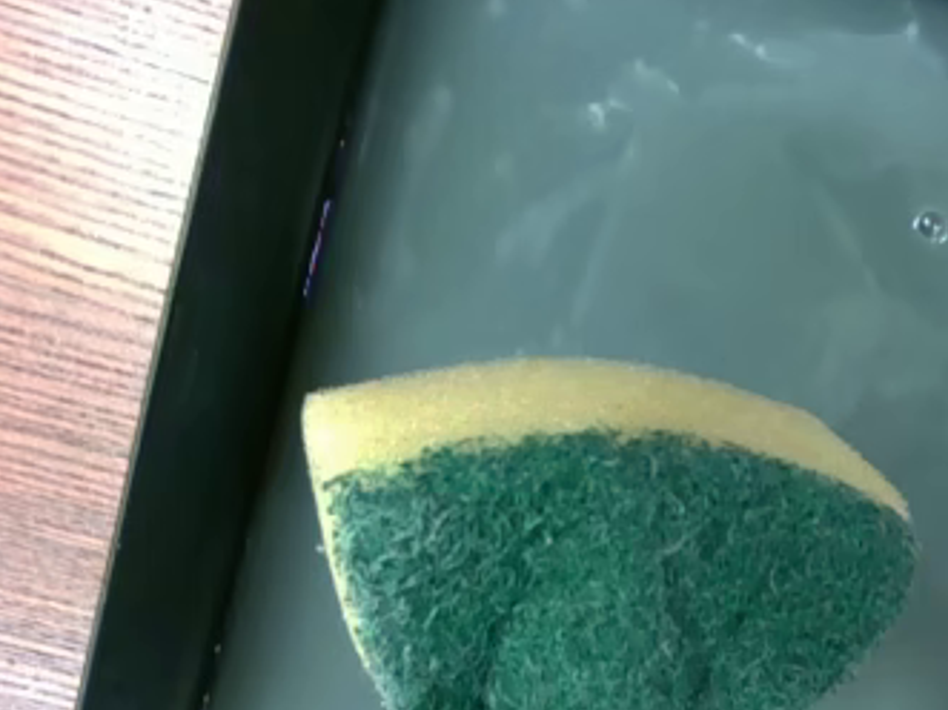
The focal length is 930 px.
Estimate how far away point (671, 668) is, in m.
0.082
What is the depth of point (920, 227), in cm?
17.0
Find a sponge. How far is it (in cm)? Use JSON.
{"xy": [622, 553], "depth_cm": 8.1}
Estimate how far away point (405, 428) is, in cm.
8.4
